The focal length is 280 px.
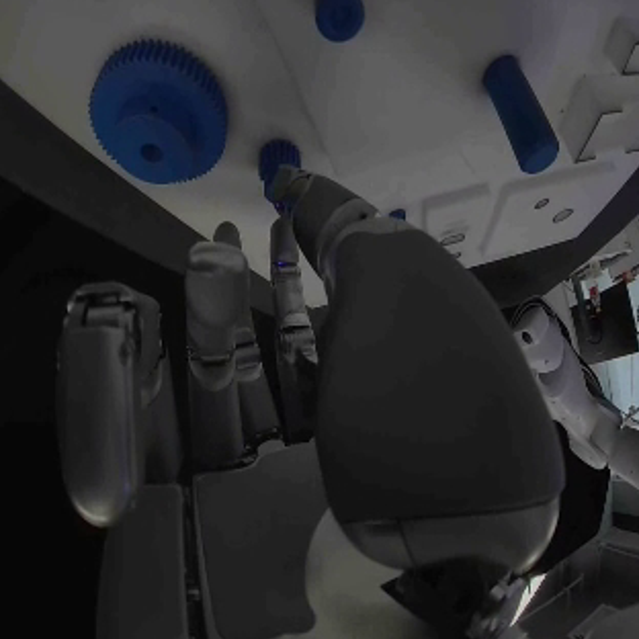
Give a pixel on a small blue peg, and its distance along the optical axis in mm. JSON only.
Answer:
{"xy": [275, 160], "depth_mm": 122}

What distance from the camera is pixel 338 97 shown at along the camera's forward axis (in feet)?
0.297

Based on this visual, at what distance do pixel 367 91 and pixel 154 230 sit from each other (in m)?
0.168

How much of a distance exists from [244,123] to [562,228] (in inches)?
12.64

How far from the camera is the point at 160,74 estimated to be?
0.240 feet

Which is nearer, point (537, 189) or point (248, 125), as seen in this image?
point (248, 125)

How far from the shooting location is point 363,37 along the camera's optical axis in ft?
0.225

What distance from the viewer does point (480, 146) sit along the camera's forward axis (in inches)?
5.20

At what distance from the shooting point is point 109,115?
0.080 m

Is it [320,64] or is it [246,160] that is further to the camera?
[246,160]

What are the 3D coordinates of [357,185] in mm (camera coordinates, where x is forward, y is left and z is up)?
(161, -23, 67)

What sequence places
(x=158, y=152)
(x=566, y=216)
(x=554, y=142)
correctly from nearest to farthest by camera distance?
1. (x=554, y=142)
2. (x=158, y=152)
3. (x=566, y=216)

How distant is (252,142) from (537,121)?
0.124 m

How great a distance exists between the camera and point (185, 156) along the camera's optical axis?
3.93 inches

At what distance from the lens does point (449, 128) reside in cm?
10.4

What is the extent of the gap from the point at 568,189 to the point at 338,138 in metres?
0.201

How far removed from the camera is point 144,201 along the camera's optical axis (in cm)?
14.9

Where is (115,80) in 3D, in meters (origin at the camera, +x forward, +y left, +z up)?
(0.070, 0.078, 0.068)

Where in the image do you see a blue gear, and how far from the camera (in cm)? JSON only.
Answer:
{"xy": [160, 107], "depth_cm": 8.0}
